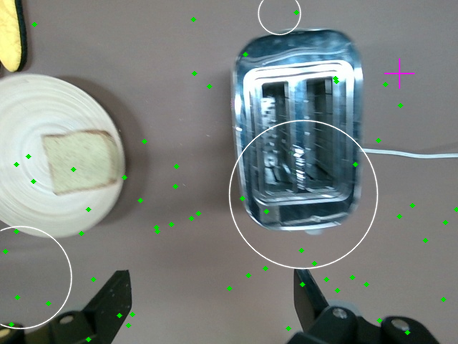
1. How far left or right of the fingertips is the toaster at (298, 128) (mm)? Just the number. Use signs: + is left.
-95
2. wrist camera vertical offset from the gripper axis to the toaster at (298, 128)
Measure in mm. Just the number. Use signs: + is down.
-93
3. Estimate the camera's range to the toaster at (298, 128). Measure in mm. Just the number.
339
